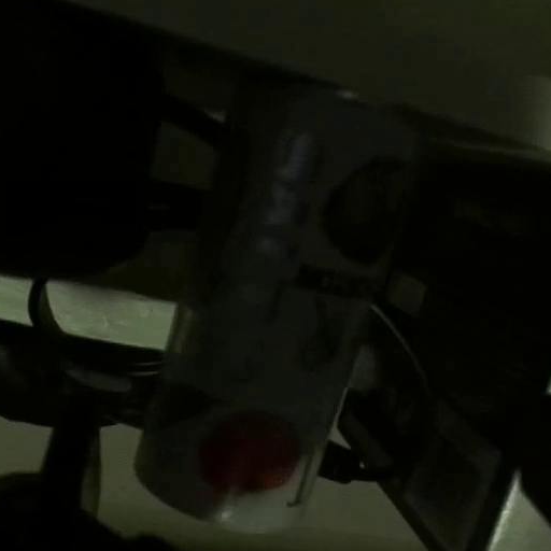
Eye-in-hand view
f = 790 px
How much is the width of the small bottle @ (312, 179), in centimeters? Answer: 3.6
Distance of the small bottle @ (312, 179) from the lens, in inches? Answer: 5.8
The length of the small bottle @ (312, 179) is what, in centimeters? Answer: 8.7
